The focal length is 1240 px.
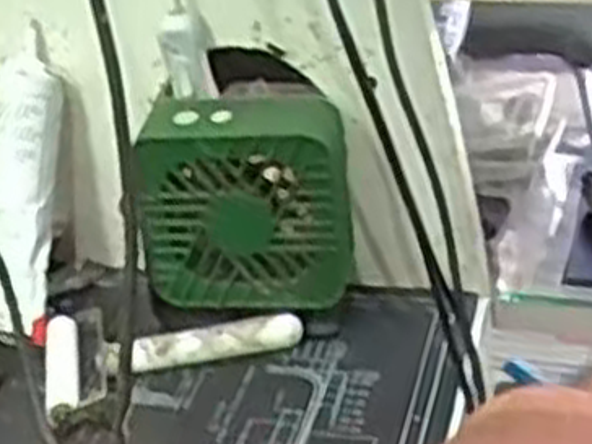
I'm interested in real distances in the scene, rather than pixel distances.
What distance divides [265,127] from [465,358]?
0.439 ft

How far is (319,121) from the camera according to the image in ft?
1.85

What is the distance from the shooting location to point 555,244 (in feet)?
3.80

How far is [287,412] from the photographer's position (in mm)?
554

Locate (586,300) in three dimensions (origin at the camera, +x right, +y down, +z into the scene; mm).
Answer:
(211, 57, 916)

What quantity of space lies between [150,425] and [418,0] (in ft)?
0.73

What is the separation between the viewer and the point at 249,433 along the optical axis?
0.54 metres

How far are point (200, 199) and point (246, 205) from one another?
22mm

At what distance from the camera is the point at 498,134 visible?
1.06 metres

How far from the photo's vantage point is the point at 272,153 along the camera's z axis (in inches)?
22.12

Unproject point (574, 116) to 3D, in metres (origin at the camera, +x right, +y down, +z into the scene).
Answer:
(0.467, -0.177, 2.103)

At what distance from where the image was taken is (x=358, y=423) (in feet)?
1.78

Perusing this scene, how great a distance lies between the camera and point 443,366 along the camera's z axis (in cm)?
54.0

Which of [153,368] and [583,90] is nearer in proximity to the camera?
[153,368]

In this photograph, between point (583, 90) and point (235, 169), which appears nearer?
point (235, 169)

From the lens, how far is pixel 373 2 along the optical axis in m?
0.48

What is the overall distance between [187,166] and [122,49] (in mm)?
78

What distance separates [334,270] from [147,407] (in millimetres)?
107

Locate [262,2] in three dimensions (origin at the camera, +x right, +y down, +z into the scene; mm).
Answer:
(-15, -101, 573)

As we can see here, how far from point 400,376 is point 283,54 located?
0.527 feet
